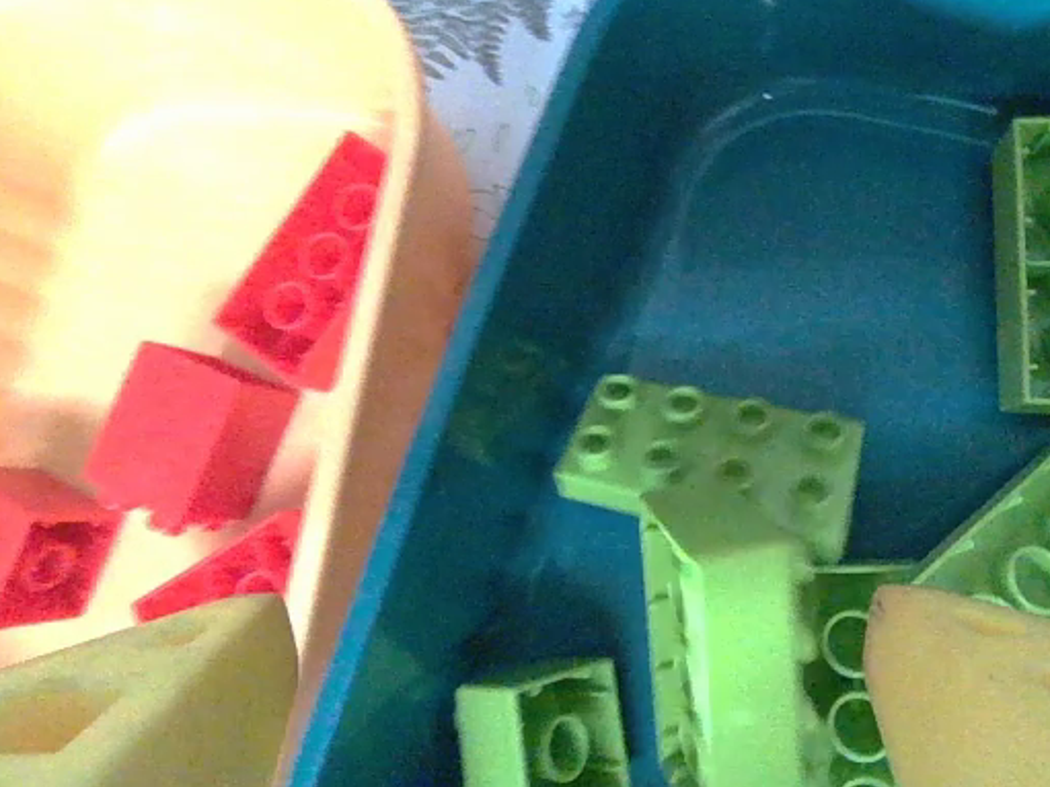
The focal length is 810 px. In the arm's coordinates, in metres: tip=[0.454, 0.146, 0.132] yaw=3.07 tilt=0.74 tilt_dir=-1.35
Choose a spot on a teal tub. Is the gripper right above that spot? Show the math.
Teal tub: at (833, 202)
Where the gripper would land: (688, 585)
Offset right in the picture ≈ 0.042 m
Offset up in the picture ≈ 0.093 m
Picture right, in the arm's axes = (cos(yaw), sin(yaw)) = (cos(3.07), sin(3.07)) = (-0.997, 0.072)
Picture up, in the arm's axes = (-sin(yaw), cos(yaw)) = (-0.072, -0.997)
Move = offset right * picture right + offset up * picture up = 0.042 * (-0.997, 0.072) + 0.093 * (-0.072, -0.997) = (-0.049, -0.090) m
Target = tip + move = (0.454, 0.146) + (-0.049, -0.090) = (0.405, 0.056) m
Distance to move = sqrt((-0.049)^2 + (-0.090)^2) = 0.102 m
Lined up (within 0.02 m)? 0.102 >= 0.02, so no
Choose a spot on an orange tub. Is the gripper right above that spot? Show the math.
Orange tub: at (155, 142)
Where the gripper would land: (688, 585)
Offset right in the picture ≈ -0.164 m
Offset up in the picture ≈ 0.138 m
Picture right, in the arm's axes = (cos(yaw), sin(yaw)) = (cos(3.07), sin(3.07)) = (-0.997, 0.072)
Picture up, in the arm's axes = (-sin(yaw), cos(yaw)) = (-0.072, -0.997)
Move = offset right * picture right + offset up * picture up = -0.164 * (-0.997, 0.072) + 0.138 * (-0.072, -0.997) = (0.154, -0.149) m
Target = tip + move = (0.454, 0.146) + (0.154, -0.149) = (0.608, -0.003) m
Distance to move = sqrt(0.154^2 + (-0.149)^2) = 0.214 m
Lined up (within 0.02 m)? 0.214 >= 0.02, so no
